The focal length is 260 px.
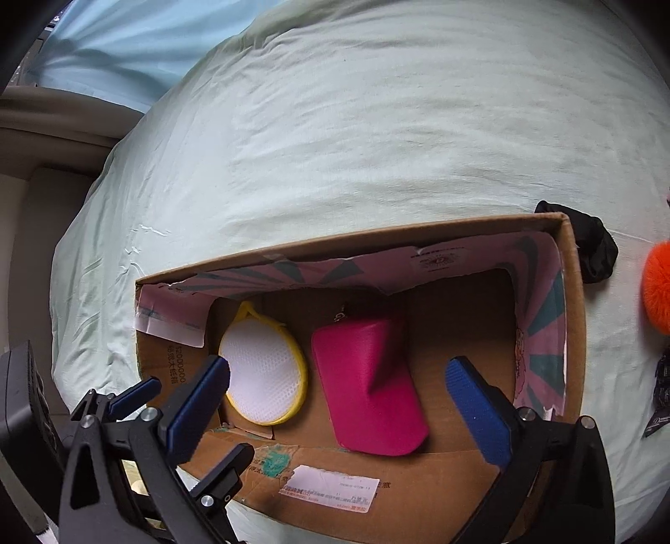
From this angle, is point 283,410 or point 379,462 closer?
point 379,462

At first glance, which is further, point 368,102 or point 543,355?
point 368,102

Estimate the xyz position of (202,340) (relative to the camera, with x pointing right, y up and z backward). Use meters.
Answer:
(-0.142, -0.059, -0.246)

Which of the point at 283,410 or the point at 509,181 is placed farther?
the point at 283,410

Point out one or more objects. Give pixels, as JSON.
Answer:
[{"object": "orange fluffy pompom", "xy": [658, 289]}]

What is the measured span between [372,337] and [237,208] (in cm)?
21.6

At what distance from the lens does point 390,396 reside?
152 millimetres

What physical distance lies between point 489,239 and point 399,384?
4.29 inches

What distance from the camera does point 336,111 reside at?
0.224 m

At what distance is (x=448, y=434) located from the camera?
16.2cm

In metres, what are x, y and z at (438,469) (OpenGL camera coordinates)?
(0.072, -0.128, -0.135)

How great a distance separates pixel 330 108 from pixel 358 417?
0.287 meters

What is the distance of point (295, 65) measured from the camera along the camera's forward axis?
25.7 cm

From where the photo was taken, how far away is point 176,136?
1.249 feet

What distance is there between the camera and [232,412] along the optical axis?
0.820 ft

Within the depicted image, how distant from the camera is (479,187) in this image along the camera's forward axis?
0.548 ft

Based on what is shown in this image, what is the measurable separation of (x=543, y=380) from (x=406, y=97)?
0.830 feet

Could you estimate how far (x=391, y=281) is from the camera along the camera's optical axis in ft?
0.522
